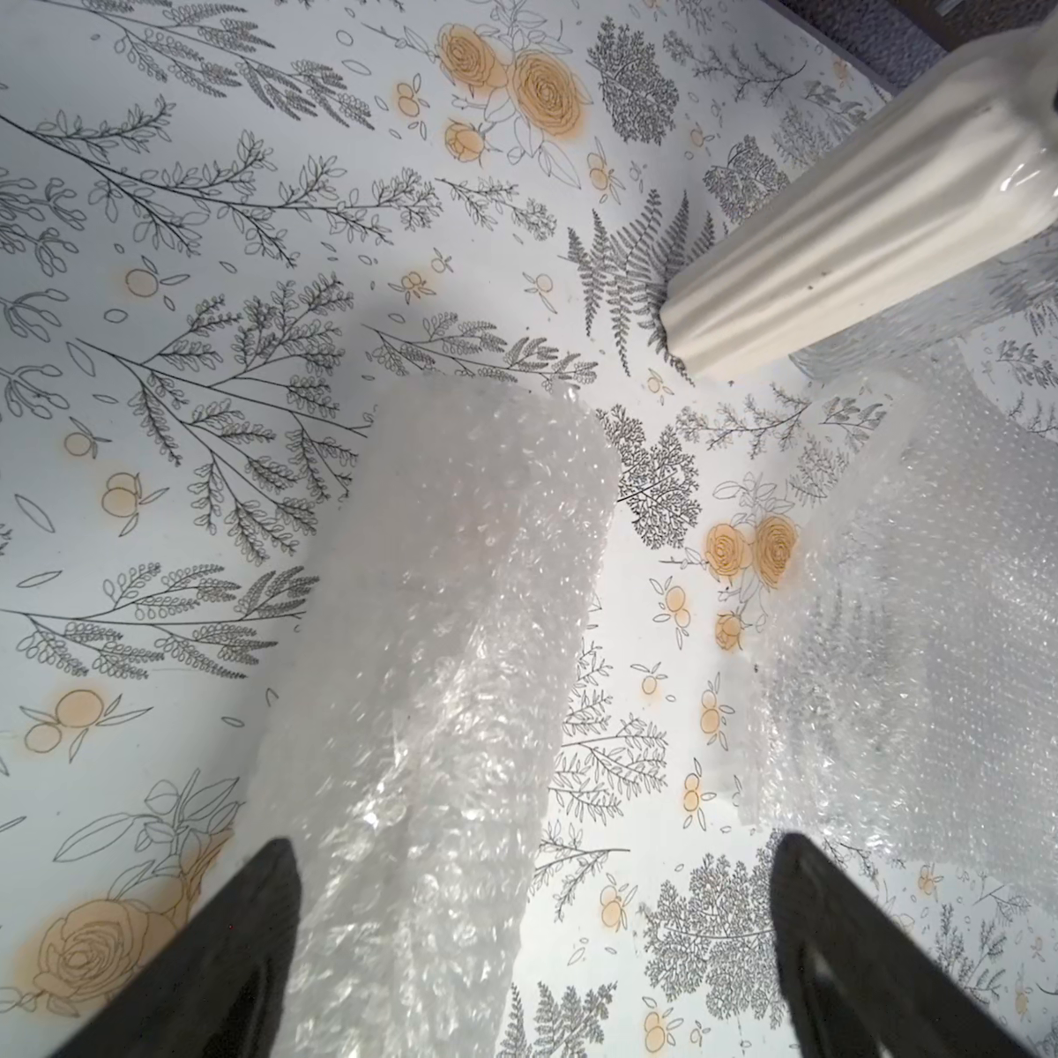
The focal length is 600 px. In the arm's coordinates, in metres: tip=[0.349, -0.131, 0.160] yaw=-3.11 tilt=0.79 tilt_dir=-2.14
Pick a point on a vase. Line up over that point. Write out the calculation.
Vase: at (855, 238)
Where the gripper would land: (398, 774)
Error right in the image ≈ 0.143 m
Error up in the image ≈ 0.160 m
Image right, in the arm's axes = (cos(yaw), sin(yaw)) = (cos(-3.11), sin(-3.11)) = (-1.000, -0.032)
Image up, in the arm's axes = (-sin(yaw), cos(yaw)) = (0.032, -1.000)
Move = error right · image right + error up · image up = 0.143 · (-1.000, -0.032) + 0.160 · (0.032, -1.000) = (-0.138, -0.165) m
Target = tip + move = (0.349, -0.131) + (-0.138, -0.165) = (0.211, -0.296) m
Length of the move = √((-0.138)² + (-0.165)²) = 0.215 m
Already lined up (within 0.02 m)? 0.215 ≥ 0.02, so no
